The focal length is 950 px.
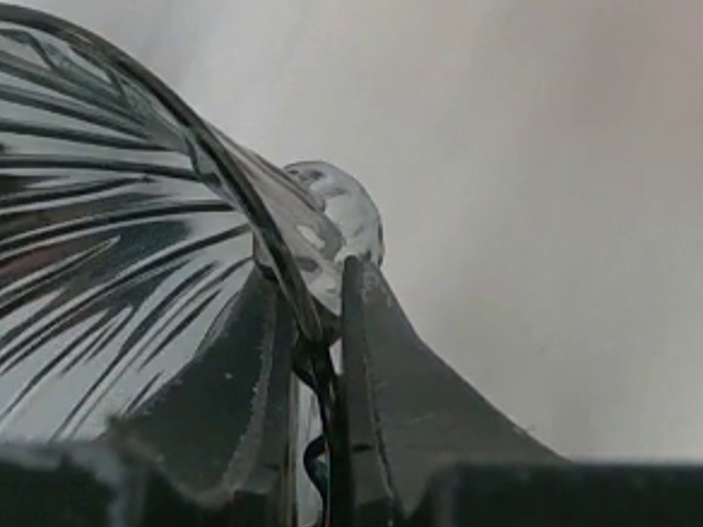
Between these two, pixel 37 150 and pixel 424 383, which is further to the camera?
pixel 37 150

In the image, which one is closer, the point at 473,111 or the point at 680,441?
the point at 680,441

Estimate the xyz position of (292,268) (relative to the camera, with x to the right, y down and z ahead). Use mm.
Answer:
(-8, 0, 133)

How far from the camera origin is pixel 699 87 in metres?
0.39

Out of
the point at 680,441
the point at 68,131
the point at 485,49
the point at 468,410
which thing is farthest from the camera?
the point at 485,49

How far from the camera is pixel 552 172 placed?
40.7cm

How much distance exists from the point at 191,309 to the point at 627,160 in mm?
266

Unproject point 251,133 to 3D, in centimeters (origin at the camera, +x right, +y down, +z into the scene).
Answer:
(-4.9, -6.5, 46.2)

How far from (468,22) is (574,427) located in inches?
7.21

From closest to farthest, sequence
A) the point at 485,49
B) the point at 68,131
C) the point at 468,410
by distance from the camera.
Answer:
the point at 468,410 → the point at 68,131 → the point at 485,49

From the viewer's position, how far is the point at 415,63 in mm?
433

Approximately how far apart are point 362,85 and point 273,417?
369 millimetres

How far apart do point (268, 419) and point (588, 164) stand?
1.115 feet

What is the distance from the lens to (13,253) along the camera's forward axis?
0.17 meters

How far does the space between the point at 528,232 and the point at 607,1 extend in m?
0.11

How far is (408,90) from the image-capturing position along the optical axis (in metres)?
0.43

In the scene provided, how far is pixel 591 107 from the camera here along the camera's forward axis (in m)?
0.40

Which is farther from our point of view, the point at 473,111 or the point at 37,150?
the point at 473,111

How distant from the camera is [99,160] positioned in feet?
0.56

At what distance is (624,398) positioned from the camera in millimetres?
392

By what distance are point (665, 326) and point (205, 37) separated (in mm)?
261

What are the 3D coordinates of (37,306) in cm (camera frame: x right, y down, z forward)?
(-5.9, 0.8, 17.8)

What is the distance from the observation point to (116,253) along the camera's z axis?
0.585 ft
